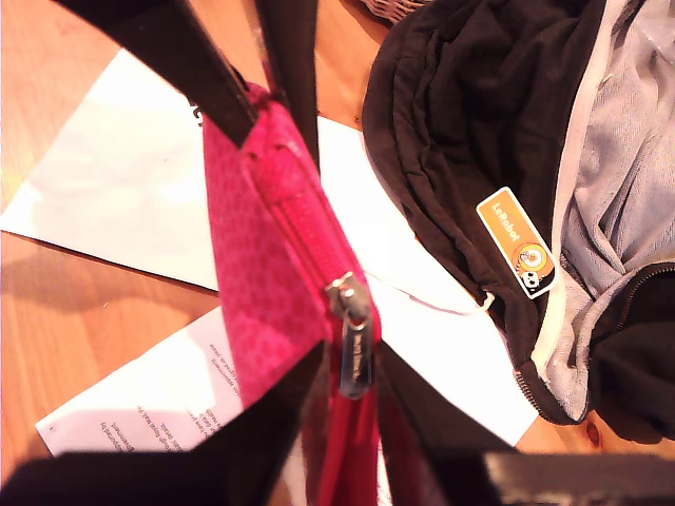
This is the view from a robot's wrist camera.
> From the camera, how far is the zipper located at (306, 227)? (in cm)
10.3 centimeters.
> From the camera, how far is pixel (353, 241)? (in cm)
40.1 centimeters.
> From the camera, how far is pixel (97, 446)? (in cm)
27.7 centimeters.
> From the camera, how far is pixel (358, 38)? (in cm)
54.9 centimeters.
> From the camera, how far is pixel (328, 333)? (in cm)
11.5 centimeters.
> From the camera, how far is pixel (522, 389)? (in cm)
37.4 centimeters.
